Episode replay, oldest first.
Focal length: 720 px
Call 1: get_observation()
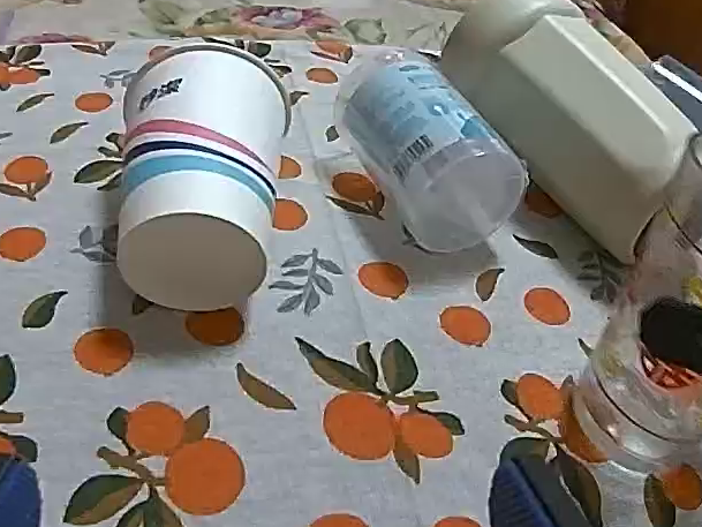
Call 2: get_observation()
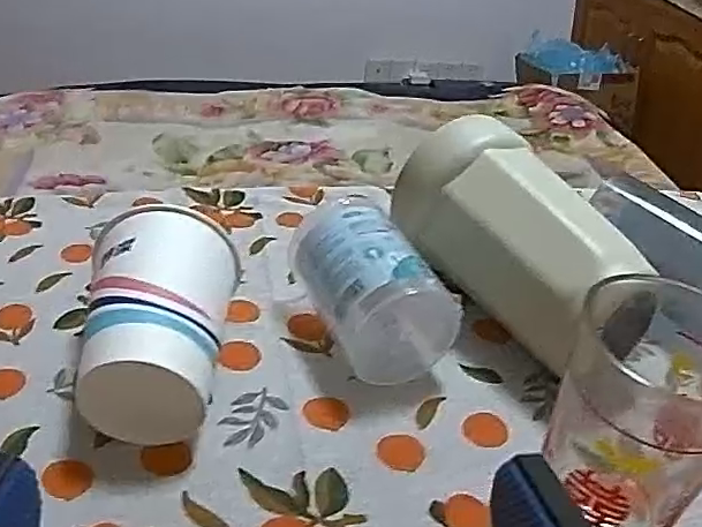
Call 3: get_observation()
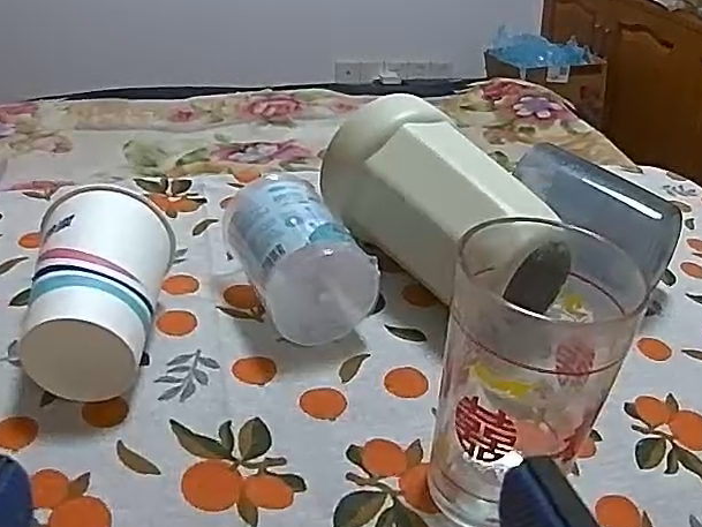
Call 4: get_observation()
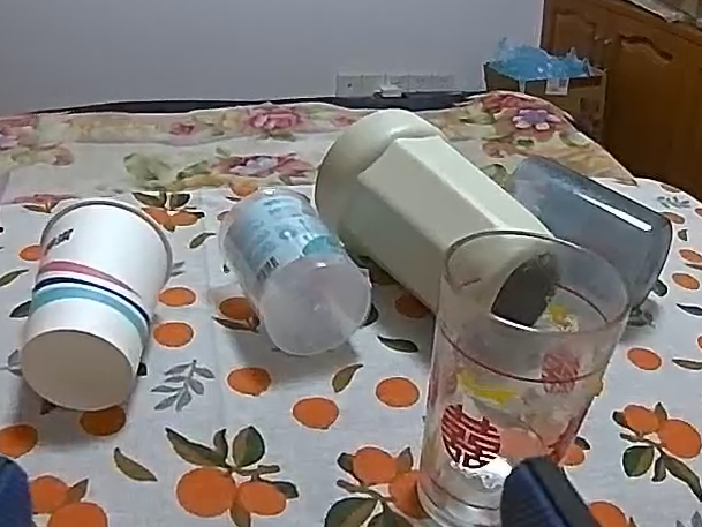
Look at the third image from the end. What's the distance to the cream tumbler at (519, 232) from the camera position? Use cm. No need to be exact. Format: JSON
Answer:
{"result_cm": 32}
